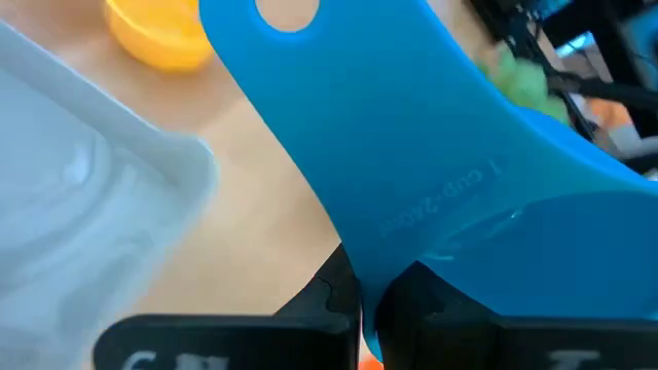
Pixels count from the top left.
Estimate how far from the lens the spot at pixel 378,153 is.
About 2.7 in.

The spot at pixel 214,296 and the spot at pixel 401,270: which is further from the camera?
The spot at pixel 214,296.

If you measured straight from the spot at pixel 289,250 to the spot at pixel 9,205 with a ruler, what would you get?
About 7.1 in.

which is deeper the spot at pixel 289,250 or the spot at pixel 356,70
The spot at pixel 289,250.

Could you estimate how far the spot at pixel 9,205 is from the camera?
About 7.4 in.

